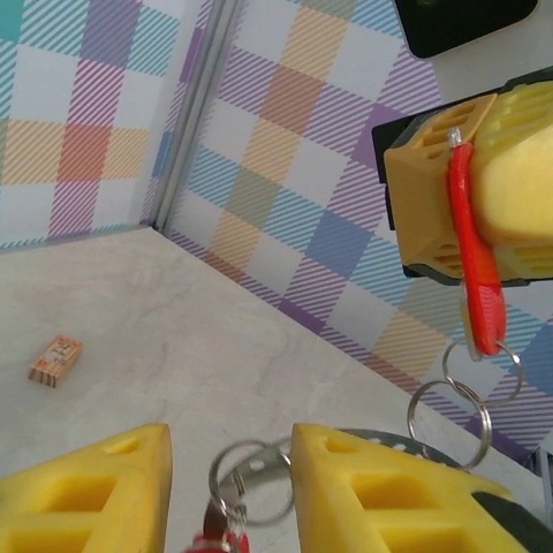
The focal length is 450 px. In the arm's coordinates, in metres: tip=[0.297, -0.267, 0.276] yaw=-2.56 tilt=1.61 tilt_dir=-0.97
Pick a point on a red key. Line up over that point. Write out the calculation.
Red key: pixel (472, 259)
Where the gripper would land: below the picture
Offset right in the picture ≈ 0.036 m
Offset up in the picture ≈ 0.018 m
Picture right, in the arm's axes = (cos(yaw), sin(yaw)) = (cos(-2.56), sin(-2.56)) = (-0.836, -0.549)
Picture up, in the arm's axes = (-sin(yaw), cos(yaw)) = (0.549, -0.836)
Move = offset right × picture right + offset up × picture up = 0.036 × (-0.836, -0.549) + 0.018 × (0.549, -0.836) = (-0.020, -0.035) m
Target = tip + move = (0.297, -0.267) + (-0.020, -0.035) = (0.277, -0.302) m
Distance to move = √((-0.020)² + (-0.035)²) = 0.040 m
Lined up already (within 0.02 m)? 0.040 ≥ 0.02, so no
